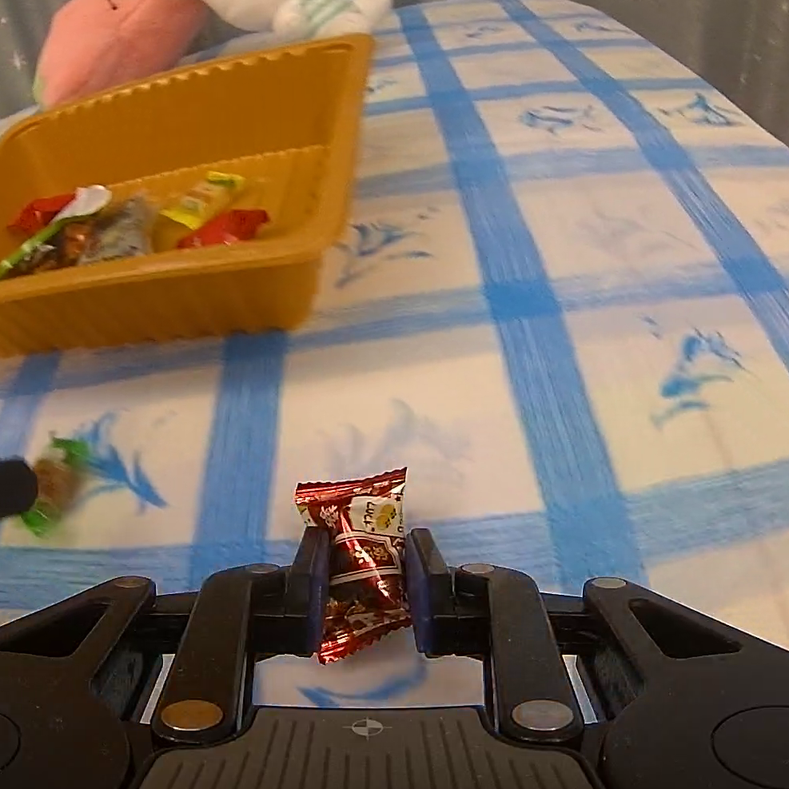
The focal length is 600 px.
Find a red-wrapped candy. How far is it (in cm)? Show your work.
Location: (360, 512)
Opposite edges: (349, 481), (373, 641)
Size in the image = sqrt((373 - 349)**2 + (641 - 481)**2) = 162 px
Physical size ~ 4.0 cm
Distance = focal length * physical size / size in the image = 600 * 4.0 / 162 = 14.8 cm
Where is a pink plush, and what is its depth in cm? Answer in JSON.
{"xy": [121, 32], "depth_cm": 42.2}
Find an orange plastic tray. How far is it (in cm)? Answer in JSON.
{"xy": [276, 118], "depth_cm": 33.7}
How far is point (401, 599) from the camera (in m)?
0.13
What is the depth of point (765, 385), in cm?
19.2
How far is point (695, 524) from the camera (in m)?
0.17
